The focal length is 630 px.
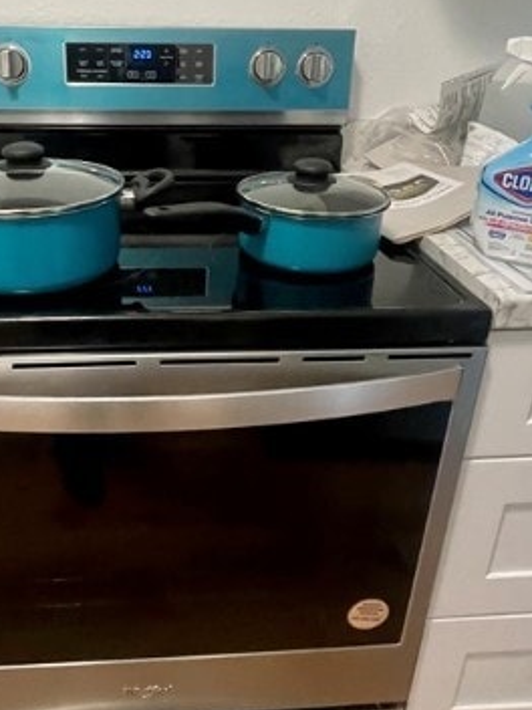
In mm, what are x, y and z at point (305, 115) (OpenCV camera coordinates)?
(67, -431, 1094)

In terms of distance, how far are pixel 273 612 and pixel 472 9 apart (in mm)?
1104

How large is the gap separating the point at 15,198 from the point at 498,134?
81cm

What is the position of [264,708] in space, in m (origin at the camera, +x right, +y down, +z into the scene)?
(-0.01, 0.51, 1.03)

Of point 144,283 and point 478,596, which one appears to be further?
point 478,596

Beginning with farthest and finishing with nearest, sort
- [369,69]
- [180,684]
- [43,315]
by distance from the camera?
[369,69], [180,684], [43,315]

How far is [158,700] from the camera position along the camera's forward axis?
3.18 feet

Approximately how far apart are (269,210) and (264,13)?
1.86ft

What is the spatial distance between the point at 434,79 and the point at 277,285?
0.72 metres

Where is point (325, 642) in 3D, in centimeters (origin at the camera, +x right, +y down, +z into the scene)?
(7, 39, 98)

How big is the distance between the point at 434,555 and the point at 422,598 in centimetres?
8

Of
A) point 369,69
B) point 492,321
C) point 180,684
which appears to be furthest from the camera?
point 369,69

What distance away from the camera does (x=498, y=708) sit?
1.16 meters

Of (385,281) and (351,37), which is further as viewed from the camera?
(351,37)

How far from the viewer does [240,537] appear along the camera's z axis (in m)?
0.86

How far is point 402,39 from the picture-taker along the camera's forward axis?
1.18 metres

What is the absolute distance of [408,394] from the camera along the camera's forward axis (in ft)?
2.54

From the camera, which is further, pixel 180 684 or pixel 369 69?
pixel 369 69

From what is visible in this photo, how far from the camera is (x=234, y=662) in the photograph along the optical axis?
3.16 feet

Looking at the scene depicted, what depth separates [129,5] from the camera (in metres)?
1.04

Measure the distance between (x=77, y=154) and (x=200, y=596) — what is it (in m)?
0.72

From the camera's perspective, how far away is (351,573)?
93 cm

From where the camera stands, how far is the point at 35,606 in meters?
0.86
